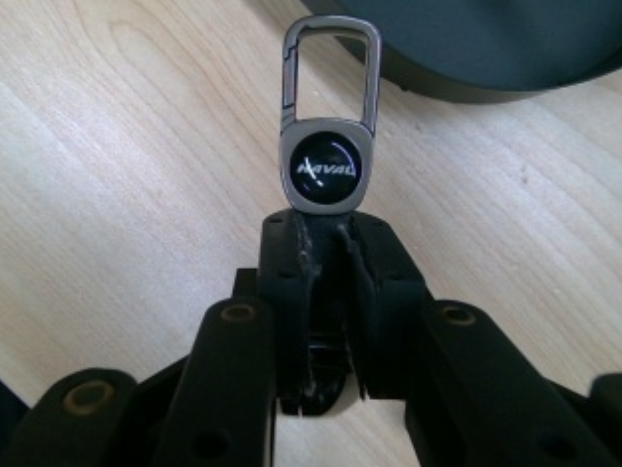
**Question:** what's the real distance point [229, 76] to the keychain near [322, 163]
Tell me briefly.
**Answer:** Roughly 9.6 centimeters in a straight line.

**Question:** Determine whether the keychain near [322, 163] is located at a distance greater than 3.4 centimeters from the camera. Reply YES or NO.
**Answer:** YES

**Question:** Let me check the distance from point [489, 263] to point [591, 412]. Tell me briefly.
**Answer:** That's roughly 12.2 centimeters.

**Question:** Using depth, how far is point [358, 221] from point [533, 191]? Tell me briefly.
**Answer:** ~11.0 centimeters

**Question:** Between point [577, 118] and point [26, 167], how far is it? Tell me briefly.
**Answer:** Looks like 21.6 centimeters.

**Question:** Give me the depth of point [591, 412]. Tell me briefly.
**Answer:** Depth: 6.1 centimeters.

